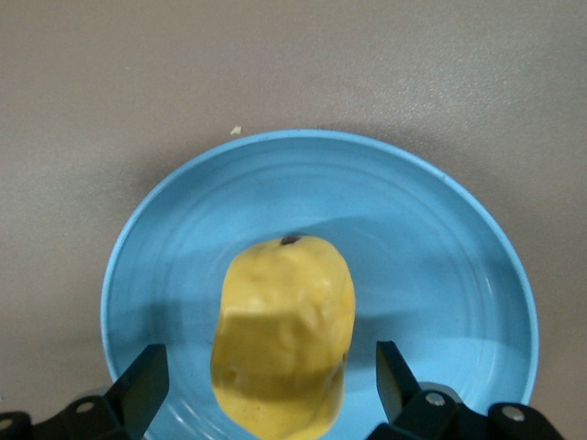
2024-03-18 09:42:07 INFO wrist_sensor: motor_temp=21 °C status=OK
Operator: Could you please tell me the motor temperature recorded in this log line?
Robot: 21 °C
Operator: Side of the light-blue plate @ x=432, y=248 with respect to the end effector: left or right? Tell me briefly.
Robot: Right!
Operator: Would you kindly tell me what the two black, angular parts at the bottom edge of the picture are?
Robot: They appear to be the fingers of the gripper that the camera is mounted on.
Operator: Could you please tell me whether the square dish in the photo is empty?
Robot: It's round, and not empty.
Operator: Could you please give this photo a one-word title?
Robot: Plate
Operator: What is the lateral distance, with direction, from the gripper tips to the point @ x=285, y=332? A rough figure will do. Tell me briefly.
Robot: Should be 7 mm to the right.
